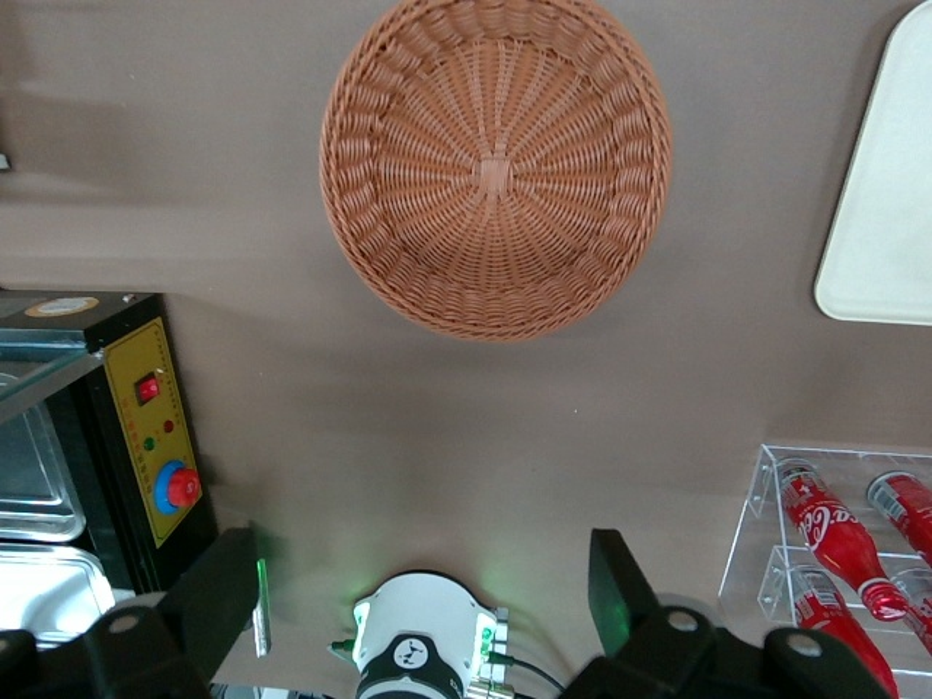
- The empty basket located at x=495, y=163: left or right of the hand? Tell me briefly.
- Right, that's it.
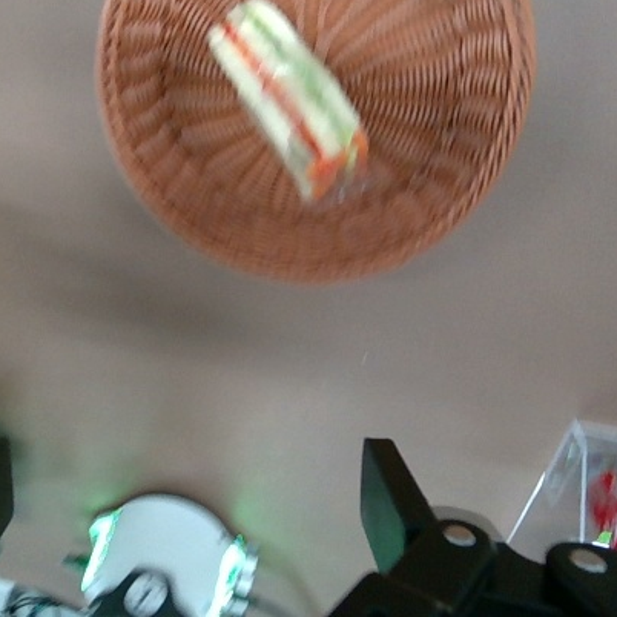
- The sandwich located at x=286, y=98: left or right of the hand? Tell me briefly.
- Right, that's it.
